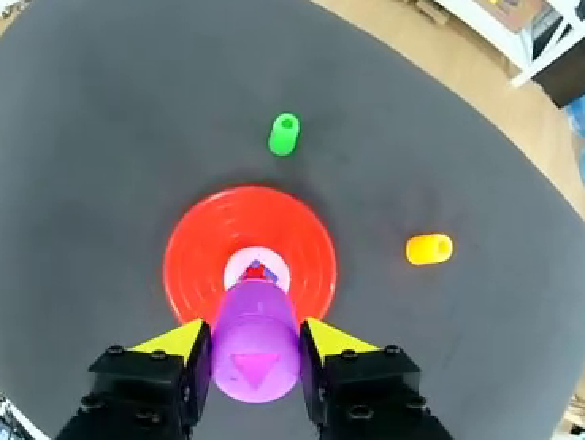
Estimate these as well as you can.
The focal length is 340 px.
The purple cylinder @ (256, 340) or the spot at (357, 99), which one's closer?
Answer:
The purple cylinder @ (256, 340) is closer.
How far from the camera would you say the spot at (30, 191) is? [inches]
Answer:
12.1in or so.
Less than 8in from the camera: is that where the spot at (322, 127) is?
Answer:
no
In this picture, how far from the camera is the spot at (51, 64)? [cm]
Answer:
Around 32.8cm.
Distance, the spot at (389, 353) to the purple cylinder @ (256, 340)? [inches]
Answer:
Just about 1.6in.
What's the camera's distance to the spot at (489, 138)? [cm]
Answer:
40.8cm, roughly.
